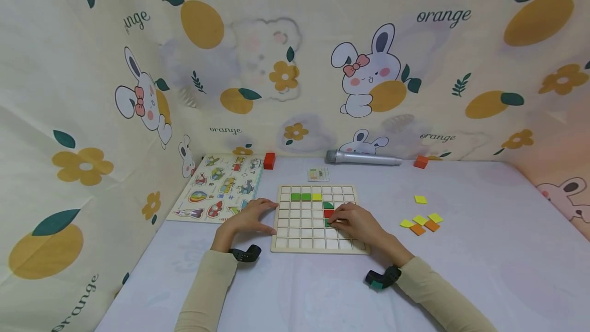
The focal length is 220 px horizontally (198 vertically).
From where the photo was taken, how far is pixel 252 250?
463 mm

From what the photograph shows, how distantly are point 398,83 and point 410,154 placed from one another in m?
0.290

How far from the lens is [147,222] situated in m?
0.502

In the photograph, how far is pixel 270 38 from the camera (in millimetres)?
445

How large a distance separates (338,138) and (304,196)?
0.225 meters

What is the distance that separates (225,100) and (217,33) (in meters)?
0.169

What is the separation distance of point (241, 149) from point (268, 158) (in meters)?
0.106

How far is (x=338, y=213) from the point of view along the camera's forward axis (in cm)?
50.7

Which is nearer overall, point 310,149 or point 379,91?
point 379,91

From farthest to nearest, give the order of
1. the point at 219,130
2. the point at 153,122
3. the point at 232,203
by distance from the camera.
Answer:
the point at 219,130, the point at 232,203, the point at 153,122

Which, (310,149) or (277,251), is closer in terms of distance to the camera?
(277,251)

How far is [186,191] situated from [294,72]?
0.474 meters

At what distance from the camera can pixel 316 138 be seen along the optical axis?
67.6 cm

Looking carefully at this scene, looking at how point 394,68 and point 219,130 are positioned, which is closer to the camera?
point 394,68

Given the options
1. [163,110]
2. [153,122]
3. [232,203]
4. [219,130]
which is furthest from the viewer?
[219,130]

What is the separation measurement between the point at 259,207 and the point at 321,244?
0.569 ft

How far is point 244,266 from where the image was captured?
0.477 m

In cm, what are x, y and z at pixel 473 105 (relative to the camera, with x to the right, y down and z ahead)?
(45.7, -16.6, 54.9)

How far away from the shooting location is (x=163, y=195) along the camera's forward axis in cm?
55.2

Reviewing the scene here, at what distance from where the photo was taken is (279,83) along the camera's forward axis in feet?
1.713

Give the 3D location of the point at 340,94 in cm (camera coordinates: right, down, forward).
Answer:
(12.4, -19.3, 54.0)

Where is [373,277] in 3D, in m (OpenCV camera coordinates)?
(0.162, 0.239, 0.426)

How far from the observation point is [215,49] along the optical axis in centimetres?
47.0
